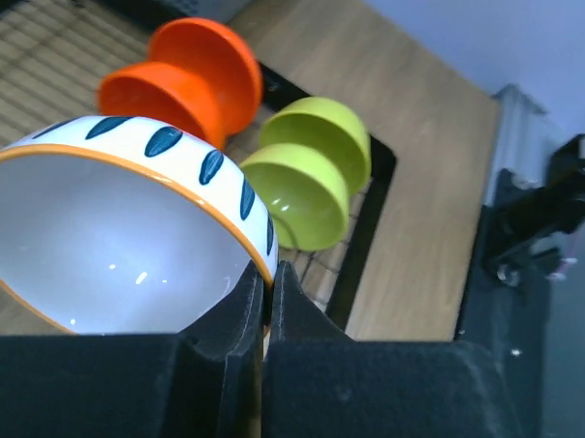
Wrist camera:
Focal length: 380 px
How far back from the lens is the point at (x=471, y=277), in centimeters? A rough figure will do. 47
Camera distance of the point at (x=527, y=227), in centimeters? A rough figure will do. 49
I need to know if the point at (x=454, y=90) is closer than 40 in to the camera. Yes.
